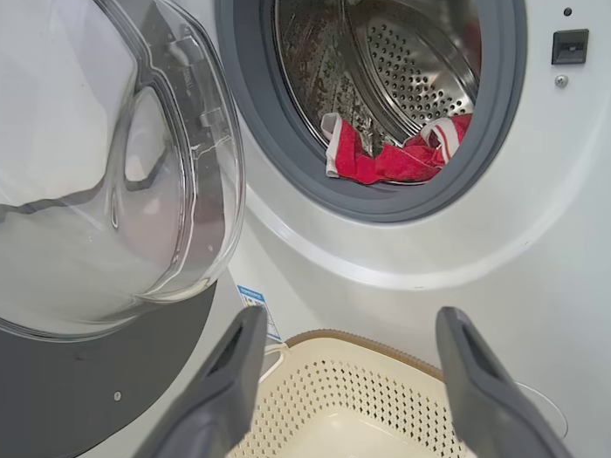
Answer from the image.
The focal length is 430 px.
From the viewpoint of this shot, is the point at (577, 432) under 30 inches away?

Yes.

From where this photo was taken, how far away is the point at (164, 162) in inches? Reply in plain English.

I'd estimate 14 inches.

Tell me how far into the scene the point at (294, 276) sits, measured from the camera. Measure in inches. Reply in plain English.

Its depth is about 24 inches.

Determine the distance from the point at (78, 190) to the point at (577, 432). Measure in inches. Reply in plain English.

Best guess: 21 inches.

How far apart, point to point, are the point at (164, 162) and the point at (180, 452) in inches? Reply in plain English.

roughly 12 inches

